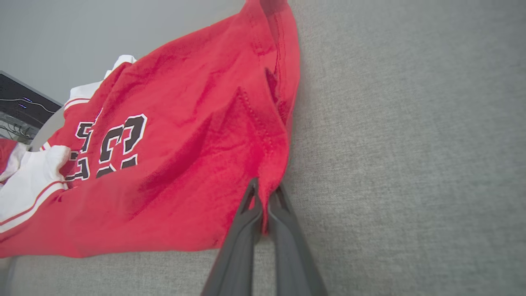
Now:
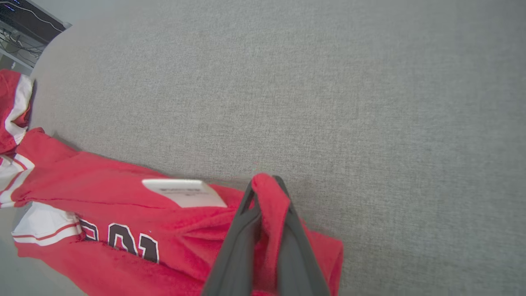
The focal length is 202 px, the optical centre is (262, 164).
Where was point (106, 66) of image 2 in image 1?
hidden
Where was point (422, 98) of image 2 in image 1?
[380, 43]
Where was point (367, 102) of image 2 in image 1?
[331, 61]
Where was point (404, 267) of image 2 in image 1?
[427, 201]
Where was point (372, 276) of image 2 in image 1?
[391, 225]
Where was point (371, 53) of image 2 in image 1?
[324, 29]
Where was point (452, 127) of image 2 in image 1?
[418, 54]
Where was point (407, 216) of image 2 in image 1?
[407, 143]
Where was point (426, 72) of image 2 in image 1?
[377, 26]
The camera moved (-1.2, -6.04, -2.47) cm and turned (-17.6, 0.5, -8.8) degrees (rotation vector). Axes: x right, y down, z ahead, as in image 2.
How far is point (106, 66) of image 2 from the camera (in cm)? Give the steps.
In image 1: hidden, so can't triangulate
Estimated depth ≈ 27.4 cm
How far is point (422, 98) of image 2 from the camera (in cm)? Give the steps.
In image 1: (380, 43)
Lens distortion: small
Corrected for the turn = (380, 43) rotated by (17.6, -0.5, 8.8) degrees = (436, -35)
Parallax in y = -35 - 98 = -133 px
Pixels from centre = -35 - 164 = -199 px
Depth = (focal length * move down - pixels from centre * move ahead) / parallax = (202 * (-6.04) - (-199) * (-2.47)) / (-133) = (-1220.08 - 491.53) / (-133) = -1711.61 / (-133) = 12.9 cm
